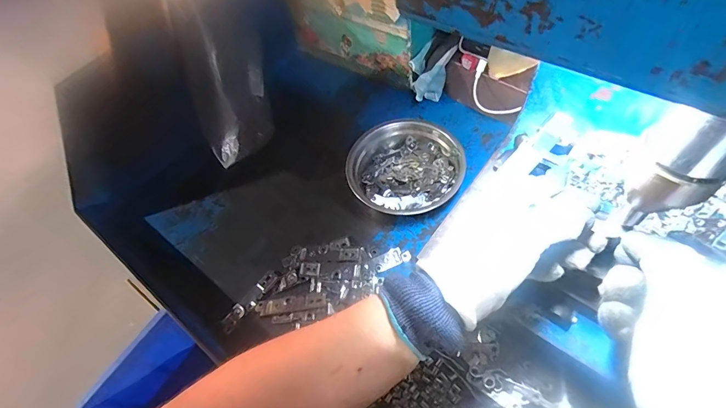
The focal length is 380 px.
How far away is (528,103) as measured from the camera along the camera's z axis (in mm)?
389

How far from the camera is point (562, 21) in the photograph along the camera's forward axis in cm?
10.8

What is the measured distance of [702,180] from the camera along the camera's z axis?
0.623 ft

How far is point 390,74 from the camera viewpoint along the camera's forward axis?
59.7 centimetres

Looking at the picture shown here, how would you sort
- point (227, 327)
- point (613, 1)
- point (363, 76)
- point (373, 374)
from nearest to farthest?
point (613, 1) → point (373, 374) → point (227, 327) → point (363, 76)

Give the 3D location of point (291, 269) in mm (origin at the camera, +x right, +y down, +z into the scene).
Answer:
(-90, 83, 475)

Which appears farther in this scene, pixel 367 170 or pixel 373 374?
pixel 367 170

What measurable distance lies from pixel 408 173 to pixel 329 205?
0.121 m

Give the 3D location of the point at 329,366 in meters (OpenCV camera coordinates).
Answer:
(-0.022, 0.107, 0.248)

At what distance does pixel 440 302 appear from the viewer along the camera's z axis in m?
0.243

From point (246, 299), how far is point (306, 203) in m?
0.151

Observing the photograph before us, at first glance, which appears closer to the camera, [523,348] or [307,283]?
[523,348]

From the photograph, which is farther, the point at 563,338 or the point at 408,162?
the point at 408,162

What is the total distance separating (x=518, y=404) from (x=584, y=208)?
6.91 inches

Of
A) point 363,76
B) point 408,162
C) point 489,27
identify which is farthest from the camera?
point 363,76

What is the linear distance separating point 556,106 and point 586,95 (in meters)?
0.027

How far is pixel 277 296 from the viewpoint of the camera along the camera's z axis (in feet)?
1.524

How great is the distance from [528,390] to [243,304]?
1.060ft

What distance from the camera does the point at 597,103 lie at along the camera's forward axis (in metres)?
0.349

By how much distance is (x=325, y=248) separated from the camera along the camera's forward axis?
1.577 feet

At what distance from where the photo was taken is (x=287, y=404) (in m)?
0.252

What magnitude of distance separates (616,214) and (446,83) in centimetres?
35.8

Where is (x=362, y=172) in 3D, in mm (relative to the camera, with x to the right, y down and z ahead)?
(0, -44, 519)
